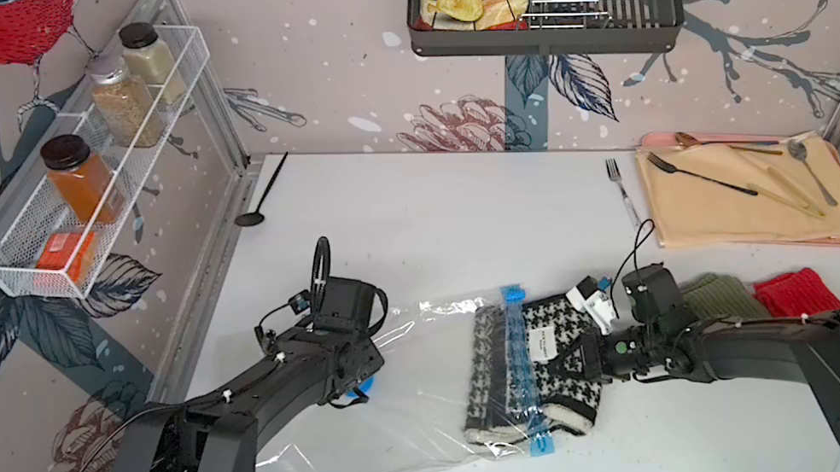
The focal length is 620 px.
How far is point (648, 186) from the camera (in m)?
1.172
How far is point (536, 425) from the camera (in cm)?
84.0
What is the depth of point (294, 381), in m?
0.584
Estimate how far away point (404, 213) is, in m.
1.144
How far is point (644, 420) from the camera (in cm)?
89.3
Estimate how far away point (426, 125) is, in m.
1.242
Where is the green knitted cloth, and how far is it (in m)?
(720, 300), 0.967 m
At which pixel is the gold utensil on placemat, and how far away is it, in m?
(803, 205), 1.143 m
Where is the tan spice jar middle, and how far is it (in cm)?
(129, 112), 77.0 cm
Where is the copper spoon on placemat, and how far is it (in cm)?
(687, 141), 124.0 cm
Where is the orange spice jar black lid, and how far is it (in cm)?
(90, 189), 68.8 cm
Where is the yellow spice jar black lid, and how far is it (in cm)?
(140, 43), 81.0 cm
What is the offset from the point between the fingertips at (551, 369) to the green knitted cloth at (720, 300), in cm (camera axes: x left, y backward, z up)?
-27.0, -6.4, 9.0
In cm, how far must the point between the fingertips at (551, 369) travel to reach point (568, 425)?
9.7
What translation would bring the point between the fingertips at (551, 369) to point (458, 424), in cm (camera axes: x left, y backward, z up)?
13.3, 2.3, -7.3
